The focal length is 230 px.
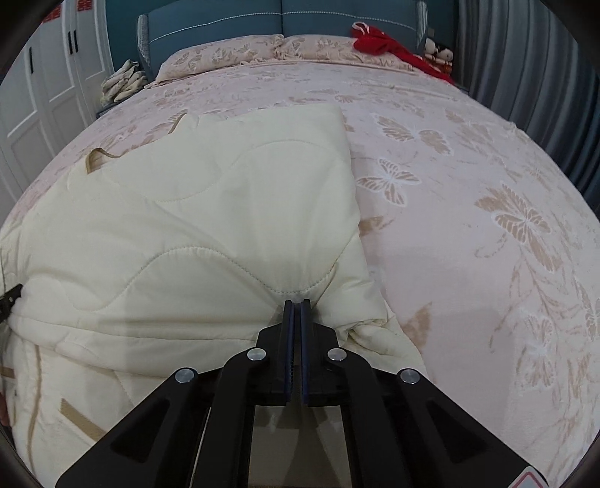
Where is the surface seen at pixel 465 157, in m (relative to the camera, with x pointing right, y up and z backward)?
(0.235, 0.136, -0.251)

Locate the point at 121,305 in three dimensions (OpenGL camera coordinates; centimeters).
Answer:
(-10.1, -3.0, -9.9)

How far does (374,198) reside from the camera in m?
0.182

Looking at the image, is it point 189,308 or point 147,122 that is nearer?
point 189,308

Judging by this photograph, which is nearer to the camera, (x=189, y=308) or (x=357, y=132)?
(x=189, y=308)

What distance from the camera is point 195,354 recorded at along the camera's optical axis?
0.101 metres

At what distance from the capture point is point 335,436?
0.269 ft

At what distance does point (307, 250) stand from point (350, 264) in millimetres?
23

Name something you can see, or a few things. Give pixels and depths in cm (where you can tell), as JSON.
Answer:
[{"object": "red garment", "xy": [379, 43]}, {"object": "white wardrobe", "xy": [45, 98]}, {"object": "pillows", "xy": [233, 51]}, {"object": "bed", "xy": [468, 195], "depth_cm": 19.2}, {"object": "blue headboard", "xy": [281, 18]}]

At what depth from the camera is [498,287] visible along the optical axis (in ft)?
0.415

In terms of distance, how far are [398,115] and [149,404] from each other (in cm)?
45.6

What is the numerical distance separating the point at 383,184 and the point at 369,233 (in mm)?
64

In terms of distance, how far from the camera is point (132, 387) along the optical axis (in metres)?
0.087

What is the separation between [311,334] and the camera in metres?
0.090

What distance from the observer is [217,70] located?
799mm

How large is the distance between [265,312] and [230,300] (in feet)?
0.062

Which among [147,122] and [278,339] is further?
[147,122]

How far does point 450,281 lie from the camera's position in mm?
133
